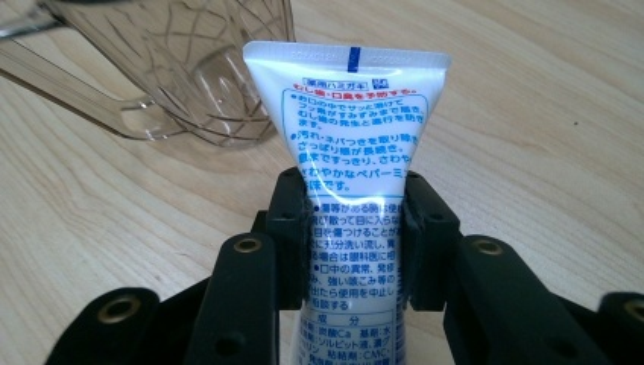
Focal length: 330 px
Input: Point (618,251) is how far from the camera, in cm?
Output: Looks like 14.8 cm.
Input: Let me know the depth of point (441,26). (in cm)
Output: I'd estimate 19.1 cm.
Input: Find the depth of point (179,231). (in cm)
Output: Its depth is about 16.5 cm.
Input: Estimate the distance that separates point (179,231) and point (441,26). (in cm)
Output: It comes to 18.3 cm.
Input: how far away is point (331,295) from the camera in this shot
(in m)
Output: I'd say 0.086 m.
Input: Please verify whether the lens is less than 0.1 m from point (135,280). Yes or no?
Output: No.
